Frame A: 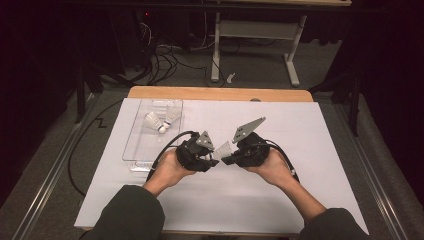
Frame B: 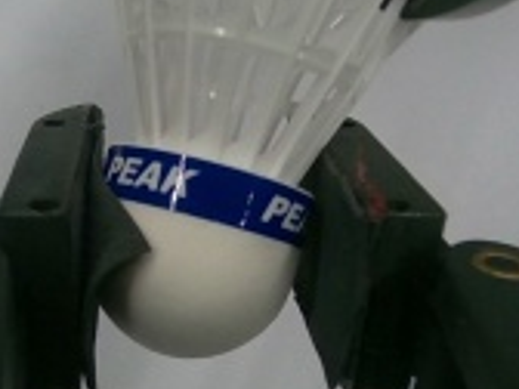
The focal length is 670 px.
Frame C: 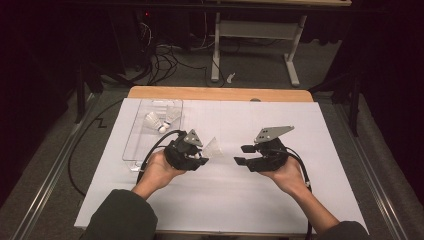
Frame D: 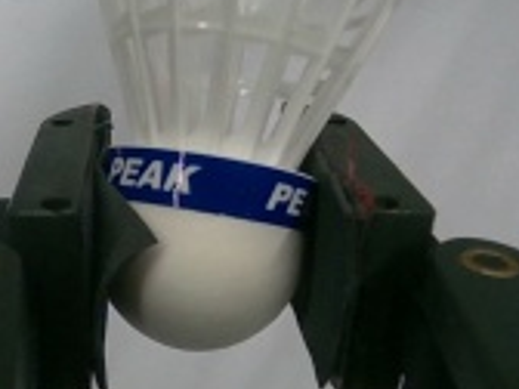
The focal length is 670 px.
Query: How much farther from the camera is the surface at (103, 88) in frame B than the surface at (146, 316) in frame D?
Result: 9.8 cm.
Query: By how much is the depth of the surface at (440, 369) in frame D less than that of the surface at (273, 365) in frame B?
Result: 9.2 cm.
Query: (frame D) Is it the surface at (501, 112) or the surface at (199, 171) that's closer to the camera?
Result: The surface at (199, 171).
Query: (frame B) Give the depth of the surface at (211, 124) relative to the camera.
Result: About 8.4 cm.
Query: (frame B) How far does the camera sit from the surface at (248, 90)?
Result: About 8.2 cm.
